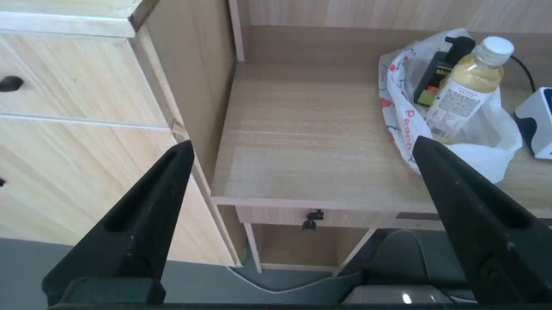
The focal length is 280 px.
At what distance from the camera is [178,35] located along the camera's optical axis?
0.343 m

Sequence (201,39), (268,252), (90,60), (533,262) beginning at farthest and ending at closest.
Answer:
(268,252) > (201,39) > (90,60) > (533,262)

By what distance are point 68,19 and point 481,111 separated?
595mm

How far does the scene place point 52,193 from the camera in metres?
0.596

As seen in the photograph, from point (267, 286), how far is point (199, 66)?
83.0cm

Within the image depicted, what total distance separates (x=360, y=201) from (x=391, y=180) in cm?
6.5

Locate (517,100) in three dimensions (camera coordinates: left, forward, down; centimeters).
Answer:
(-47.2, 54.8, -12.2)

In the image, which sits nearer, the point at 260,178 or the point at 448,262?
the point at 260,178

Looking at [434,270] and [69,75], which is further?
[434,270]

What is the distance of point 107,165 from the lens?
0.469m

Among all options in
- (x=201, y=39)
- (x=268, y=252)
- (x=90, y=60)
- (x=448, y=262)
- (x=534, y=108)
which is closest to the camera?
(x=90, y=60)

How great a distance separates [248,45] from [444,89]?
1.334ft

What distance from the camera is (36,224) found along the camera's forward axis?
2.662 feet

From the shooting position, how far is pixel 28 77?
0.320 meters

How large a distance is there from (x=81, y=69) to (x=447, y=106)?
19.27 inches

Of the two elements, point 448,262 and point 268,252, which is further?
point 448,262

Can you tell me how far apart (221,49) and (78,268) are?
501 millimetres

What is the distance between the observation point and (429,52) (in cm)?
55.2

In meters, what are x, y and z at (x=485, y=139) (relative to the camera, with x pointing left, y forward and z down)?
(-0.356, 0.476, -0.040)

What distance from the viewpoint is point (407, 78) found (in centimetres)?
56.6

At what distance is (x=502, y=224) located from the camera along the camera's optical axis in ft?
0.268

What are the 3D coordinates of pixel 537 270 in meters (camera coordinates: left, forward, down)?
(-0.064, 0.069, 0.026)

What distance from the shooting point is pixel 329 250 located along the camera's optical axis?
3.194ft
